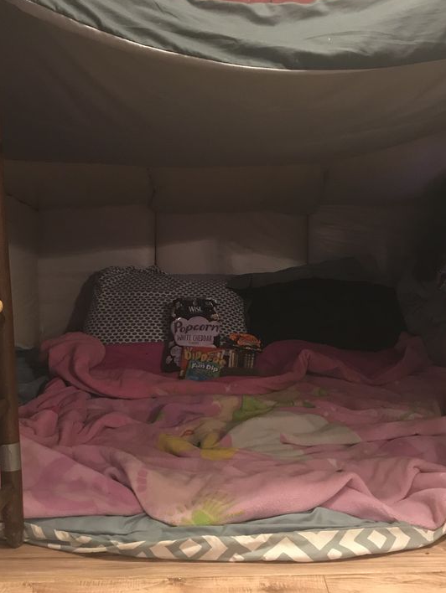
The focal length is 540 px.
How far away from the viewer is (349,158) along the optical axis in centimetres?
161

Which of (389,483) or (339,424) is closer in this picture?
(389,483)

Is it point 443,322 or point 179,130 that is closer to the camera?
point 179,130

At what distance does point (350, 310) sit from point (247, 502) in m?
0.92

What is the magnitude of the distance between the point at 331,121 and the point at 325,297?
0.59m

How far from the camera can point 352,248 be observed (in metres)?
1.87

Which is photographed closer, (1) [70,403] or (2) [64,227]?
(1) [70,403]

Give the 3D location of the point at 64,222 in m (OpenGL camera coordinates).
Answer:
(-0.53, 0.25, -1.81)

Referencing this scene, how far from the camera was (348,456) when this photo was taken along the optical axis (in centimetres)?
100

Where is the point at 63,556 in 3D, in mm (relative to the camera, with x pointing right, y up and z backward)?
(-241, -393, -794)

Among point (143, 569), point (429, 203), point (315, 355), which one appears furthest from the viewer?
point (429, 203)

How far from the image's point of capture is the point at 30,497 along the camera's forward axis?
2.82 ft

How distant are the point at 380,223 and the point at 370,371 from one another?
62 cm

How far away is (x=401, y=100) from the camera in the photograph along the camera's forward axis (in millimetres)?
1126

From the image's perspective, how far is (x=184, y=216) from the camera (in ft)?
6.03

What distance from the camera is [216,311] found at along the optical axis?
1.60 meters

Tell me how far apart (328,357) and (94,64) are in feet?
3.06

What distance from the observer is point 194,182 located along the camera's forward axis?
171 centimetres

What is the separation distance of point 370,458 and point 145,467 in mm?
417

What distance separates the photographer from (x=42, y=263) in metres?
1.81

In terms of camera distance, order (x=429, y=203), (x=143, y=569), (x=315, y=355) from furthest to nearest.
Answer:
(x=429, y=203) > (x=315, y=355) > (x=143, y=569)

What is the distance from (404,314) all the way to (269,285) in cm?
43

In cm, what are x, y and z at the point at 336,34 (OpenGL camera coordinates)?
(18, 41, -85)
